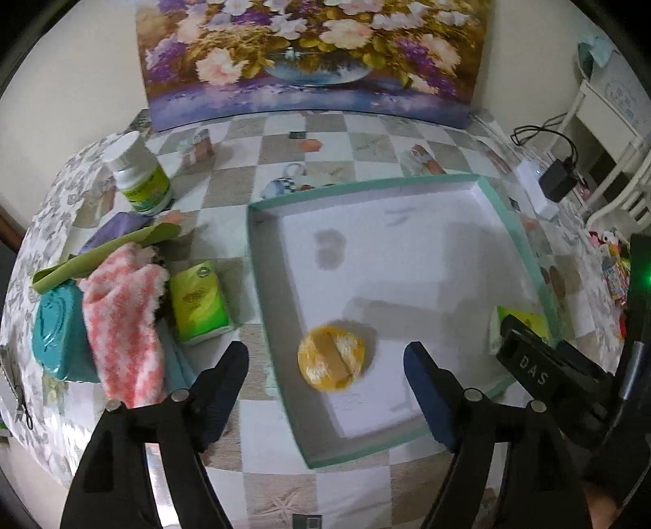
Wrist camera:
Of the two, the pink-and-white fluffy cloth at column 121, row 309 and the white bottle at column 138, row 179, the farther is the white bottle.
From the viewpoint of this photo, the round gold packet at column 332, row 357 is 18 cm away.
From the lens, pixel column 221, row 473 is about 15 cm away.
Looking at pixel column 173, row 159 and pixel column 442, row 450, the camera sits closer to pixel column 442, row 450.
The z-distance from the camera to pixel column 333, row 384 is 17 cm.
